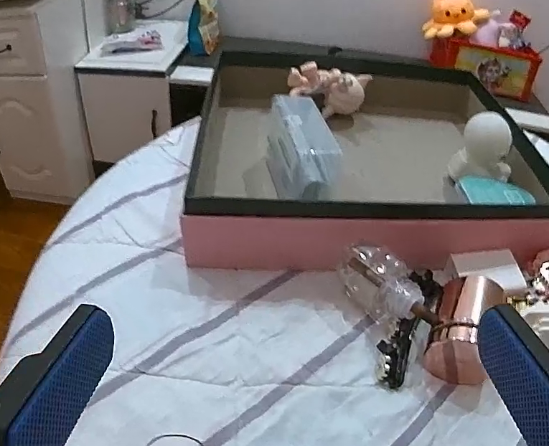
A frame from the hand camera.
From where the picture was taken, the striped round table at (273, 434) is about 0.211 meters away.
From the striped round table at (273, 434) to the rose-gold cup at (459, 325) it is 0.117 meters.
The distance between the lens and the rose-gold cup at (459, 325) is 0.227 meters.
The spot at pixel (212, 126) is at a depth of 0.385 meters.
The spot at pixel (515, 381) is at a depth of 0.085 meters.
